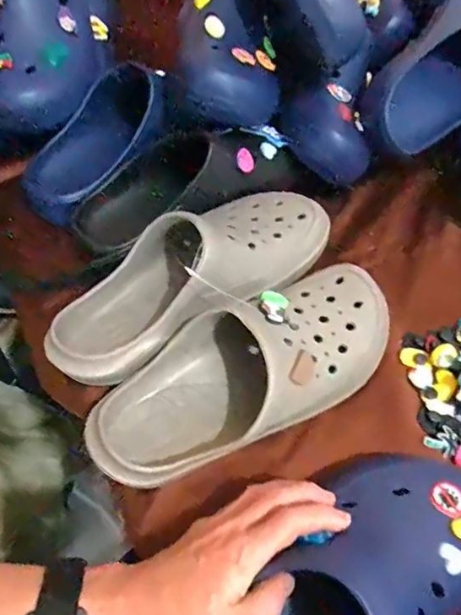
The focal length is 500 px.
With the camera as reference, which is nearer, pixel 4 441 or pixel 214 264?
pixel 214 264

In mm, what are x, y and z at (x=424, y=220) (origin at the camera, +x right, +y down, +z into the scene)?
(220, -98, 589)

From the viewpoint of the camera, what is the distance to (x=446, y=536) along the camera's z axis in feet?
1.163

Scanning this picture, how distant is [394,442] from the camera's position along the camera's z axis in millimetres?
453

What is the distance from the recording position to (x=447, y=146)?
0.573m

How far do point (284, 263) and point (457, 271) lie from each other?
0.228 m

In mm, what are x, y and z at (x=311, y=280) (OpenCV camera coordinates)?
(76, -25, 478)

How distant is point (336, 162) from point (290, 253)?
156mm

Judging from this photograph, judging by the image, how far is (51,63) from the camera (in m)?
0.554

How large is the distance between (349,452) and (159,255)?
25.5cm

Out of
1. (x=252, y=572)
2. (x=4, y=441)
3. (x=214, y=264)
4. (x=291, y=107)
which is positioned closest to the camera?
(x=252, y=572)

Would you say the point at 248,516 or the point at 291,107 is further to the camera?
the point at 291,107

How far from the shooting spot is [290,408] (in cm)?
40.7

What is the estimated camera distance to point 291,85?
560 mm

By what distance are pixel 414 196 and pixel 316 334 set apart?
24.8cm

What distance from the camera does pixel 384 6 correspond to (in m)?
0.649

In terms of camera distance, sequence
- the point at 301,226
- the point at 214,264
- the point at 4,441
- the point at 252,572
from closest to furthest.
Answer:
the point at 252,572 → the point at 214,264 → the point at 301,226 → the point at 4,441

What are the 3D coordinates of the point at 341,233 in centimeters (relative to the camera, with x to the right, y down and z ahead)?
(12.8, -8.5, 59.3)

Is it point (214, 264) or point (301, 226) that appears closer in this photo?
point (214, 264)

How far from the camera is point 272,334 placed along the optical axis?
40.7cm

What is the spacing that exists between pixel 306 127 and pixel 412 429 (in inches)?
13.32

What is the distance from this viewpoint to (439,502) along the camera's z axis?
372mm

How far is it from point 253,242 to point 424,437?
23.1cm
